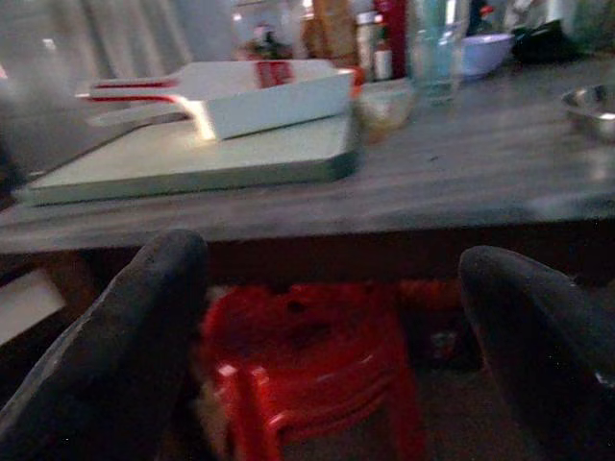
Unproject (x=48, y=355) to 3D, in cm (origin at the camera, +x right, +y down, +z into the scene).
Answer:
(-4.0, 2.0, 6.0)

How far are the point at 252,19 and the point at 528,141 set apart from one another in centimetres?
67.7

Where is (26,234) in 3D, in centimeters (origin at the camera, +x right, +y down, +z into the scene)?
(-28.6, 0.5, 39.1)

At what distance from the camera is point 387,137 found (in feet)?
1.561

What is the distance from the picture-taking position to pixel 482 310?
9.0cm

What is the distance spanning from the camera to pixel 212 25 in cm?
92.2

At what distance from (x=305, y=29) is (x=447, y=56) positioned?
372 mm

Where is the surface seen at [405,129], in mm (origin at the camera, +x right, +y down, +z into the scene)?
(125, -129, 497)

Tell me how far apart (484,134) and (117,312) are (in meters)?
0.447

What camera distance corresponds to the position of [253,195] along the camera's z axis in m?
0.379

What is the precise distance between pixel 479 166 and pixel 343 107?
223 millimetres

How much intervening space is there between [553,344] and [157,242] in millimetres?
81

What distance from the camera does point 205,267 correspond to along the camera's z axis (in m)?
0.098

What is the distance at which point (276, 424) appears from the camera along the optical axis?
0.539 metres

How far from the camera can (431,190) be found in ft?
1.082

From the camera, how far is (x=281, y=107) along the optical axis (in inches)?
19.33

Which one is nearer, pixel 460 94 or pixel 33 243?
pixel 33 243

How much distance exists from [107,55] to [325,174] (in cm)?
84.5

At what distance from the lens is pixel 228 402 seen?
58.3 centimetres

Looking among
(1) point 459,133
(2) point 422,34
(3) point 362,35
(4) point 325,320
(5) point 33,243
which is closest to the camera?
(5) point 33,243

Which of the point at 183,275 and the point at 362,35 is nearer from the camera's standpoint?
the point at 183,275

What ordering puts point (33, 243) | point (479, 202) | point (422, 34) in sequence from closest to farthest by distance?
point (479, 202), point (33, 243), point (422, 34)

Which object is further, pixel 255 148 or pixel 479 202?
pixel 255 148
